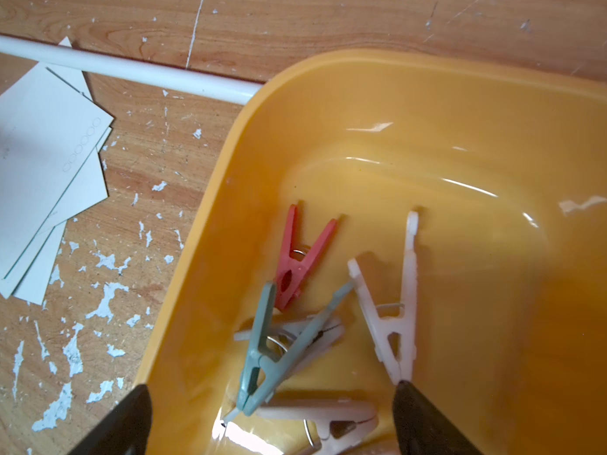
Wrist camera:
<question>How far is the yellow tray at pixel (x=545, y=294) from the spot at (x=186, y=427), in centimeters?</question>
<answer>Roughly 18.5 centimeters</answer>
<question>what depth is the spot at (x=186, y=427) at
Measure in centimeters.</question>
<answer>Roughly 14.5 centimeters</answer>
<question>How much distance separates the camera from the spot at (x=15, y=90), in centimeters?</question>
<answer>Roughly 24.1 centimeters</answer>
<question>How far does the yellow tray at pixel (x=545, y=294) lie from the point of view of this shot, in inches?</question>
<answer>Roughly 5.8 inches</answer>
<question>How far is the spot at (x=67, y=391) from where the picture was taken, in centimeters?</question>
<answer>Roughly 18.0 centimeters</answer>
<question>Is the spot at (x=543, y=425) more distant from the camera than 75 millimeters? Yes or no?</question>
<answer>Yes</answer>
